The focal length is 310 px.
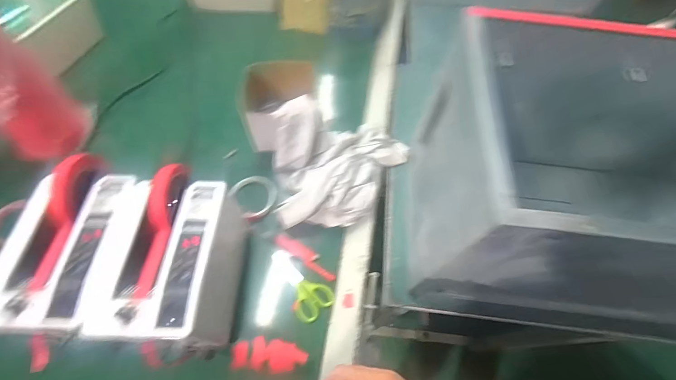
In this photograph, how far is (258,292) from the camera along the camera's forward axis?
0.546 meters

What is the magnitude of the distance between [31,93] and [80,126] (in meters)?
0.140

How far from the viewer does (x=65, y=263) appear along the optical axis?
15.75 inches

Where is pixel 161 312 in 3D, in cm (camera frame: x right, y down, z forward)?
(-21.2, 14.8, 37.6)

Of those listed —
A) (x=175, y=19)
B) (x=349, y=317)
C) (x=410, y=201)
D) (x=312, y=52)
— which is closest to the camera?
(x=349, y=317)

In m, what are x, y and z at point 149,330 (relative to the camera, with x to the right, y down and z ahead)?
(-0.222, 0.166, 0.367)

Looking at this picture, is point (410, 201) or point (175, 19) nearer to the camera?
point (410, 201)

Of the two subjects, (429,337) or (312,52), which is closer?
(312,52)

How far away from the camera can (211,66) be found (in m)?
0.834

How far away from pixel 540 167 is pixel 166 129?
2.784 feet

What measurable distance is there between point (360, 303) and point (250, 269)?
0.199 meters

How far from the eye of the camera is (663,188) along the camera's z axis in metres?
0.624

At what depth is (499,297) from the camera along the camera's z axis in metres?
0.477

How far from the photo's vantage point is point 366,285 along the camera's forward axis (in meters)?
0.531

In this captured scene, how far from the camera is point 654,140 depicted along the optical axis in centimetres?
60.1

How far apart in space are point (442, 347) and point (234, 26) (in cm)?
123.9

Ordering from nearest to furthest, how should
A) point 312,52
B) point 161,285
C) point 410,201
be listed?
point 161,285 < point 410,201 < point 312,52

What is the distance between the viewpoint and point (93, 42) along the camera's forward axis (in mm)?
774

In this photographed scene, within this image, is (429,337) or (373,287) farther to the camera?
(429,337)

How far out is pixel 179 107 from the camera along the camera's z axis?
2.551ft

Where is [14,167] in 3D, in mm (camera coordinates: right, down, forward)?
(-734, -52, 709)

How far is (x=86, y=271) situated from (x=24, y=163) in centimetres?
54.9

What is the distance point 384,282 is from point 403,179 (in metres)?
0.204
